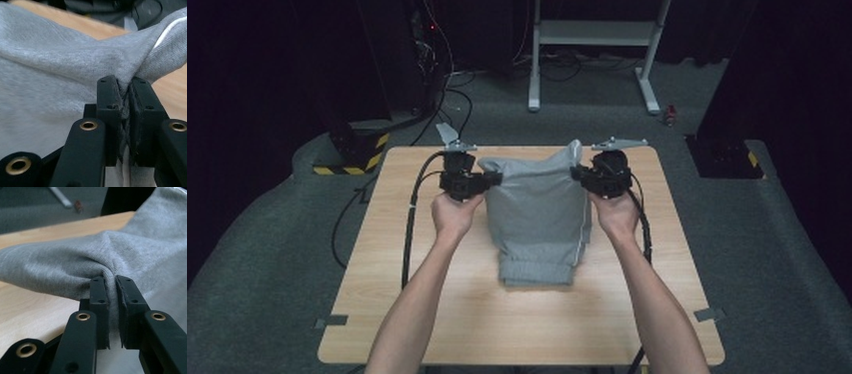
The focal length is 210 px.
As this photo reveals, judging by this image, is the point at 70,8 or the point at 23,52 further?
the point at 70,8

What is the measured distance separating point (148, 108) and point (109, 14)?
5.272 ft

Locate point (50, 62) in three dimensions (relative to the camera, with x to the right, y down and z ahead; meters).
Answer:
(-0.026, -0.019, 0.129)

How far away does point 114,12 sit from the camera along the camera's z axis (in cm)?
156.0

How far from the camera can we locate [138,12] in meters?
1.555

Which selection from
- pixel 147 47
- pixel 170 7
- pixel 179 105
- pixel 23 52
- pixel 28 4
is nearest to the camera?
pixel 147 47

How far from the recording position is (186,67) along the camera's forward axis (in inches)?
14.21

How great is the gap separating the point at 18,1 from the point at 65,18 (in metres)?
0.184

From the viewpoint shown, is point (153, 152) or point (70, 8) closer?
point (153, 152)

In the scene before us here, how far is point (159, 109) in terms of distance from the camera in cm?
7.5

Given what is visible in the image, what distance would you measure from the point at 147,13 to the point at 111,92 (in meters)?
1.605

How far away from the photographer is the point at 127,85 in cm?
10.3

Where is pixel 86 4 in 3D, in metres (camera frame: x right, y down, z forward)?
(-0.051, -0.694, 1.602)

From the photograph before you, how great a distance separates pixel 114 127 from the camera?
78mm

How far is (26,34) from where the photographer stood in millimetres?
163

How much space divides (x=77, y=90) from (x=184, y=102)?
0.802ft

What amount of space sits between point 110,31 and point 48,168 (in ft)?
1.383

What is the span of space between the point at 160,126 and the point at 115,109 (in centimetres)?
1.7

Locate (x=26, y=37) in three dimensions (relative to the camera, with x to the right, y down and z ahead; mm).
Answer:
(-52, -43, 162)

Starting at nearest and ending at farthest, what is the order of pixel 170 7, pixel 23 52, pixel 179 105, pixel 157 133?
pixel 157 133 < pixel 23 52 < pixel 179 105 < pixel 170 7

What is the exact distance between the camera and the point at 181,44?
0.102m

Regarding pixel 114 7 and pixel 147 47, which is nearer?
pixel 147 47

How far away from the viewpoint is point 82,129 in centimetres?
6.9
